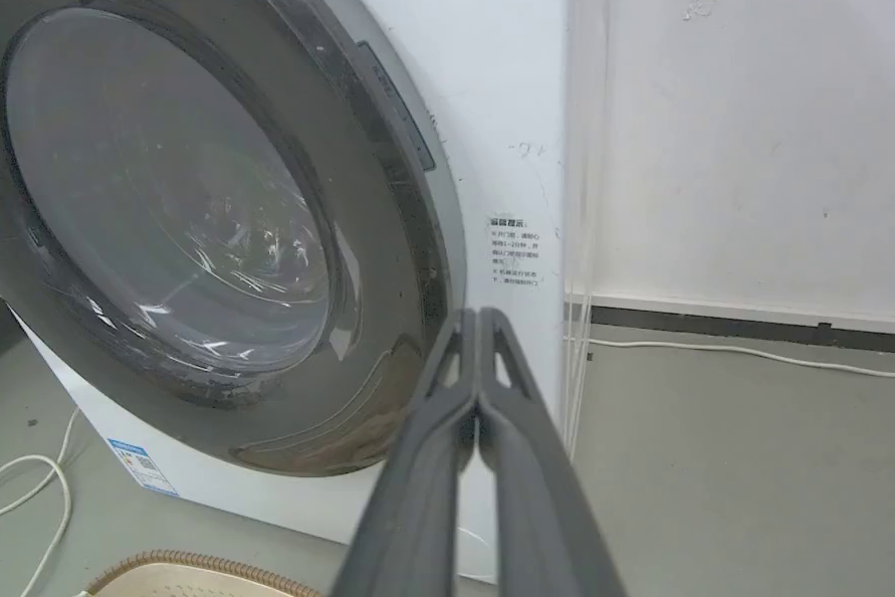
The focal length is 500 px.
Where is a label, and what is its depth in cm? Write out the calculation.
Position in the image: (515, 240)
Endpoints: (491, 251), (540, 251)
Size in the image = 540 - 491 = 49 px
Real size ≈ 3.0 cm
Distance = focal length × real size / size in the image = 500 × 3.0 / 49 = 30.6 cm
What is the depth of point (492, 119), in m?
0.26
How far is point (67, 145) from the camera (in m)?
0.41
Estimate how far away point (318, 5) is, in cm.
22.4
